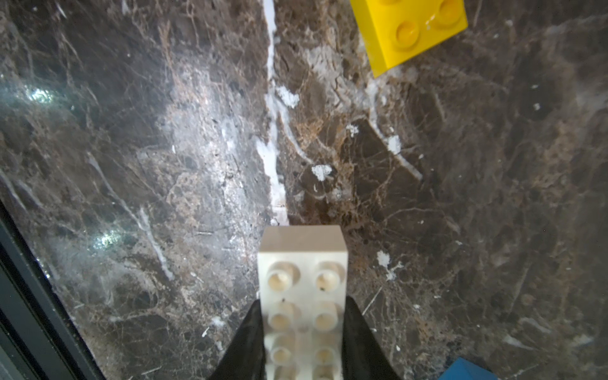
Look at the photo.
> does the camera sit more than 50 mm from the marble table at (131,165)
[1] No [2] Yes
2
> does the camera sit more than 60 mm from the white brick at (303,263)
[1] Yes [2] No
1
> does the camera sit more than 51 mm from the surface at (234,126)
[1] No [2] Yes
2
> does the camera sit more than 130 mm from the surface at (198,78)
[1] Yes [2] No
2
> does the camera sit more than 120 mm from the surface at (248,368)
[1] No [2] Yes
1
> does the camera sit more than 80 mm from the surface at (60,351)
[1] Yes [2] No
1
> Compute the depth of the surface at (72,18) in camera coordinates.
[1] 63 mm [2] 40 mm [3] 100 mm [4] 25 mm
3
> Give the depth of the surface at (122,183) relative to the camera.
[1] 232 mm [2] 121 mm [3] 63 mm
2
